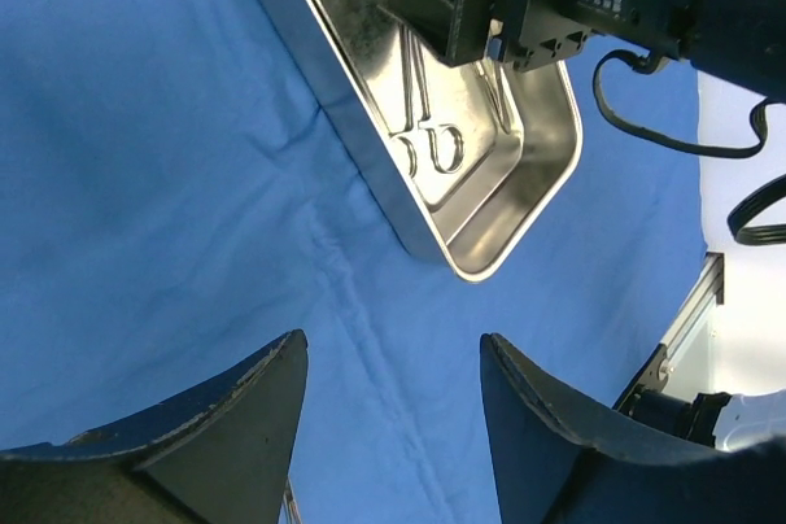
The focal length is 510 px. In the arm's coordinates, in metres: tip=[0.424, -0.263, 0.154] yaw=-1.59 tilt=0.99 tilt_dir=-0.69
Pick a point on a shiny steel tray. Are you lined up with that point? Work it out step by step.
Shiny steel tray: pixel (462, 153)
Where the gripper would land, going straight down: (218, 284)
Offset right in the picture ≈ 0.170 m
Offset up in the picture ≈ 0.069 m
Picture right, in the arm's axes = (cos(yaw), sin(yaw)) = (cos(-1.59), sin(-1.59)) = (-0.019, -1.000)
Picture up, in the arm's axes = (-sin(yaw), cos(yaw)) = (1.000, -0.019)
Move = offset right × picture right + offset up × picture up = 0.170 × (-0.019, -1.000) + 0.069 × (1.000, -0.019) = (0.066, -0.171) m
Goal = tip + move = (0.424, -0.263) + (0.066, -0.171) = (0.490, -0.434) m
Length of the move = √(0.066² + (-0.171)²) = 0.183 m
Lined up (within 0.02 m)? 0.183 ≥ 0.02, so no
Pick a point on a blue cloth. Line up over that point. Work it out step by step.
Blue cloth: pixel (191, 218)
Where the gripper would land, going straight down: (218, 284)
Offset right in the picture ≈ -0.011 m
Offset up in the picture ≈ 0.032 m
Picture right, in the arm's axes = (cos(yaw), sin(yaw)) = (cos(-1.59), sin(-1.59)) = (-0.019, -1.000)
Picture up, in the arm's axes = (-sin(yaw), cos(yaw)) = (1.000, -0.019)
Move = offset right × picture right + offset up × picture up = -0.011 × (-0.019, -1.000) + 0.032 × (1.000, -0.019) = (0.032, 0.010) m
Goal = tip + move = (0.424, -0.263) + (0.032, 0.010) = (0.456, -0.253) m
Length of the move = √(0.032² + 0.010²) = 0.034 m
Lined up to begin with (within 0.02 m)? 0.034 ≥ 0.02, so no
